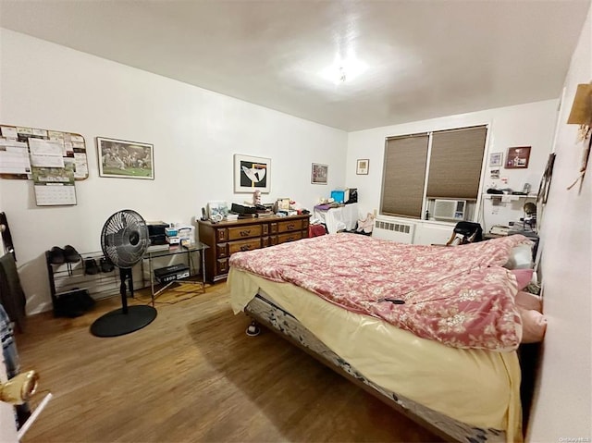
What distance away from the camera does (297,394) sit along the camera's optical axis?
1.48 metres

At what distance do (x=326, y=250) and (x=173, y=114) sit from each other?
2.51m

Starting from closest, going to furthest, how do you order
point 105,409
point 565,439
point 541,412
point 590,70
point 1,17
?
point 565,439 → point 541,412 → point 590,70 → point 105,409 → point 1,17

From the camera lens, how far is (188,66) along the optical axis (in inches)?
98.5

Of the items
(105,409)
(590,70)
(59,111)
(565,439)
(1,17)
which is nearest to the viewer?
(565,439)

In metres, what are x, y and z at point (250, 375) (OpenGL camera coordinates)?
(-0.32, -1.07, -1.62)

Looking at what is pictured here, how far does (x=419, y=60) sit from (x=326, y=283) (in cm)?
225

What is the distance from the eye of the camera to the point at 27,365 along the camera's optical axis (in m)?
1.65

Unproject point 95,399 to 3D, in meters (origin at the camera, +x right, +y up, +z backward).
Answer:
(-1.21, -1.08, -1.42)

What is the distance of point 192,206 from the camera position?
323cm

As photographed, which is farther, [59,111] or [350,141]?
[350,141]

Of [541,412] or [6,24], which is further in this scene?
[6,24]

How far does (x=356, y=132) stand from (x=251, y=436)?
5179 millimetres

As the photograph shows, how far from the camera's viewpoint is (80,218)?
8.04 ft

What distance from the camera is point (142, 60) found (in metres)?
2.43

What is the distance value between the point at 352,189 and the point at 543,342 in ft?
14.2

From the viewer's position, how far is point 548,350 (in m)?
0.92

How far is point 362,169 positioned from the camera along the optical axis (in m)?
5.07

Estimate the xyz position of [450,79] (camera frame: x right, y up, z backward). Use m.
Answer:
(1.69, 1.56, -2.57)

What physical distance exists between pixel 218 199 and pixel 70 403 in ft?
8.24

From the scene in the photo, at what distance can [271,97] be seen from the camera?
10.9 ft

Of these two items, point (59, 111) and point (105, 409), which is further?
point (59, 111)

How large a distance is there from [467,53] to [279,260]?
2451 millimetres
